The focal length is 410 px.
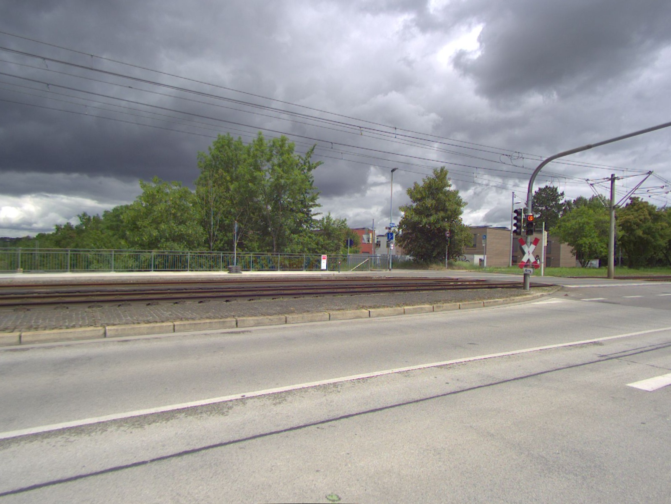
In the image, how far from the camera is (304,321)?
9.01m

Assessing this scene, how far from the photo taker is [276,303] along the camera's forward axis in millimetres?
10247

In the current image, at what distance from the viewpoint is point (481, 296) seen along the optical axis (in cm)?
1329

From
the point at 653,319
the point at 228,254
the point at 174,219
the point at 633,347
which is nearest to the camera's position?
the point at 633,347

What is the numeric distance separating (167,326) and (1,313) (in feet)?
11.0

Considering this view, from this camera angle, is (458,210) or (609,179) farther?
(458,210)

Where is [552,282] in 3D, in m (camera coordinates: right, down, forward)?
(10.89, 1.45, 21.43)

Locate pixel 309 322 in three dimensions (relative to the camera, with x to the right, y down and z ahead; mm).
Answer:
(-566, 1446, 8818)

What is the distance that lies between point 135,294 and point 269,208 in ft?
76.1

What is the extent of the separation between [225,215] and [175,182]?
6.74 metres

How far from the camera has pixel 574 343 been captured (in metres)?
7.51

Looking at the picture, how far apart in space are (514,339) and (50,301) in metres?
9.86

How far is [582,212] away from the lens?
48156 millimetres

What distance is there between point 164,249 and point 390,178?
19.2 meters

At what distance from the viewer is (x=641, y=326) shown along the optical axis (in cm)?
959

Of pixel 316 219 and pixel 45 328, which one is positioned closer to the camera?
pixel 45 328

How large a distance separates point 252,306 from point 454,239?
109 feet

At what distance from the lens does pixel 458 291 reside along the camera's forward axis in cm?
1456

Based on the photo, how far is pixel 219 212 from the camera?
30.5 metres

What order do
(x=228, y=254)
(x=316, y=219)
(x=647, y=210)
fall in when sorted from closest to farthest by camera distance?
(x=228, y=254)
(x=316, y=219)
(x=647, y=210)

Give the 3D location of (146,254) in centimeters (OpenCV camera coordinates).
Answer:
(-1108, 12, 2359)

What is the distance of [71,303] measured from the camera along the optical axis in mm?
9293

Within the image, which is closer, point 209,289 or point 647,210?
point 209,289
